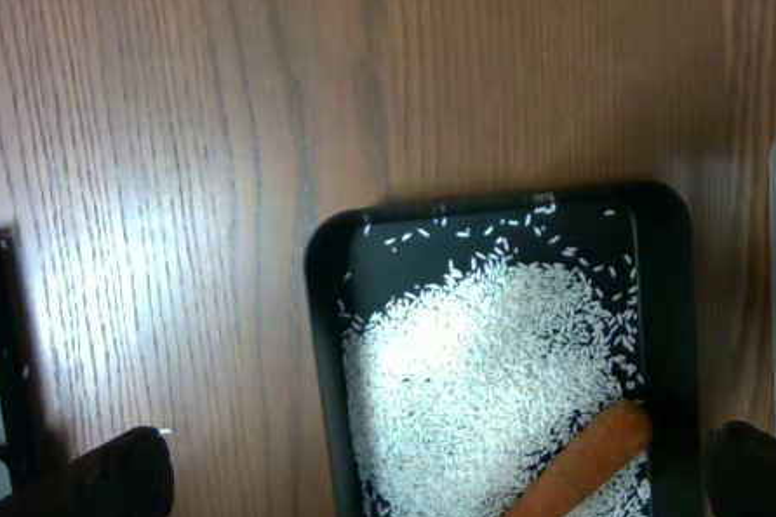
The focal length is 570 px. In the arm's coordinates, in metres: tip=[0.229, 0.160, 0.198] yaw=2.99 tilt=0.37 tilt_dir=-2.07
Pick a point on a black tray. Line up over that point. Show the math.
Black tray: at (343, 251)
Going straight down, the gripper lands at: (380, 278)
Gap right in the picture ≈ -0.019 m
Gap up in the picture ≈ 0.014 m
Picture right, in the arm's axes = (cos(yaw), sin(yaw)) = (cos(2.99), sin(2.99)) = (-0.989, 0.151)
Picture up, in the arm's axes = (-sin(yaw), cos(yaw)) = (-0.151, -0.989)
Move = gap right × picture right + gap up × picture up = -0.019 × (-0.989, 0.151) + 0.014 × (-0.151, -0.989) = (0.017, -0.017) m
Target = tip + move = (0.229, 0.160) + (0.017, -0.017) = (0.246, 0.143) m
Length of the move = √(0.017² + (-0.017)²) = 0.024 m
Lined up to begin with (within 0.02 m)? 0.024 ≥ 0.02, so no
